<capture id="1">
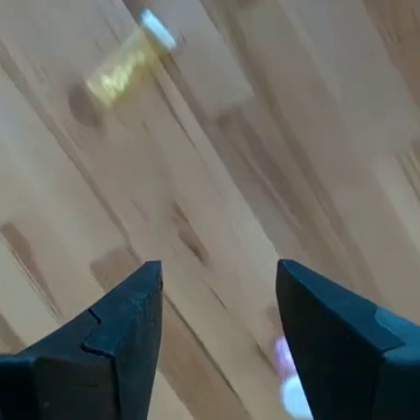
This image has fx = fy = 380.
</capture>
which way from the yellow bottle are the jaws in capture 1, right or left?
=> right
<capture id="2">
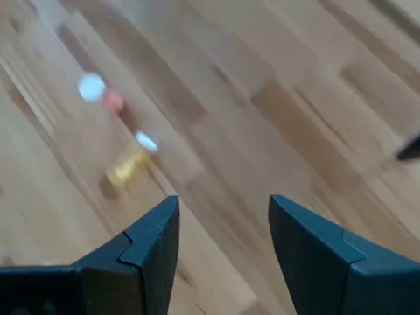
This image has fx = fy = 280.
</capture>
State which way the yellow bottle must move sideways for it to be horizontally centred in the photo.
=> right
